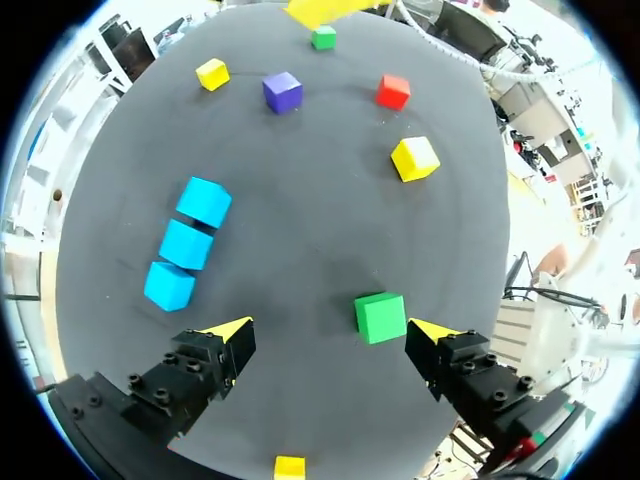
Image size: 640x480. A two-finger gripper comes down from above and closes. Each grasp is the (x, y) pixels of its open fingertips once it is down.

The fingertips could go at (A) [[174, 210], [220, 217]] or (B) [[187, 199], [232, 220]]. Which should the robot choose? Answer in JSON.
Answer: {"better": "B", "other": "blocked"}

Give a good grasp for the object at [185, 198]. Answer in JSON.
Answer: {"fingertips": [[171, 210], [255, 201]]}

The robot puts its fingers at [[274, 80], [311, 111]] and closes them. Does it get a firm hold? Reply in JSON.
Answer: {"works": true}

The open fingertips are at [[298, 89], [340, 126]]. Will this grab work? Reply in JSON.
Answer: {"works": false, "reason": "finger_hits_object"}

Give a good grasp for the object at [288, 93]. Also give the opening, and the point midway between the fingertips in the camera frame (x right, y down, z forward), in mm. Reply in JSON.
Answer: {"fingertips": [[260, 107], [303, 89]], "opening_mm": 52, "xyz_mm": [-50, -156, 180]}

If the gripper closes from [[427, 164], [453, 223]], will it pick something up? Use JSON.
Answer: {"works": false, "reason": "finger_hits_object"}

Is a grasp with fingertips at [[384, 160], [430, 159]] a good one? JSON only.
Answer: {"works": true}

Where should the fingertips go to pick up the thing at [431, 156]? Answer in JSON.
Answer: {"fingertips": [[398, 137], [423, 194]]}

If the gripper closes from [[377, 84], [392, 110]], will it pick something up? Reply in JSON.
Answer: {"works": true}

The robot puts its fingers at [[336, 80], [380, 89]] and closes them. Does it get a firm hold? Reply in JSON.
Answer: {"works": false, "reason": "finger_hits_object"}

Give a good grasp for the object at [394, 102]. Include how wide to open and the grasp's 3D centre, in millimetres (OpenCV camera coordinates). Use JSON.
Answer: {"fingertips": [[368, 91], [410, 103]], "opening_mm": 53, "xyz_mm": [71, -173, 196]}

